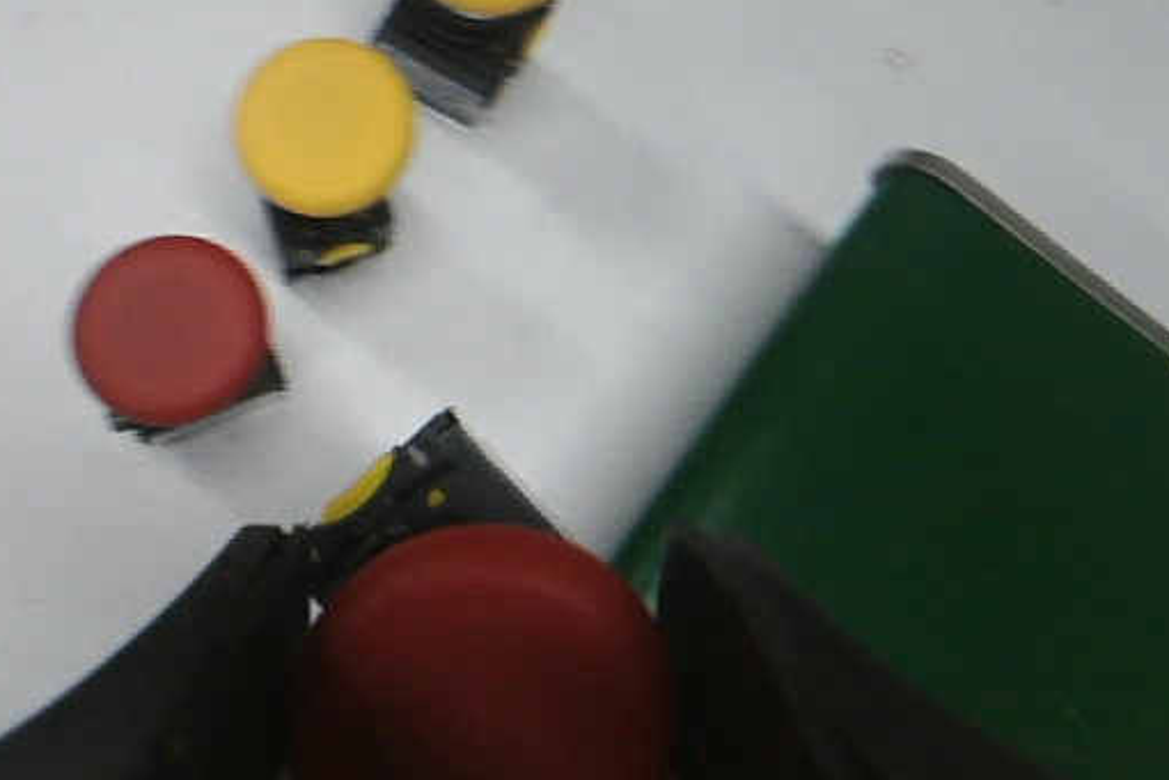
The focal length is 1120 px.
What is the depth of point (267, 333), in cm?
22.9
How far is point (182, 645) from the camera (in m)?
0.093
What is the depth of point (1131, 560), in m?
0.251
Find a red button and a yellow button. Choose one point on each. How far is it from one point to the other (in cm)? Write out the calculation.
Red button: pixel (173, 315), depth ≈ 22.4 cm
Yellow button: pixel (326, 115), depth ≈ 23.5 cm
Gap across the image ≈ 5.1 cm
Depth gap = 23.5 − 22.4 = 1.1 cm
Distance = √(gap across the image² + depth gap²) = √(5.1² + 1.1²) = 5.2 cm
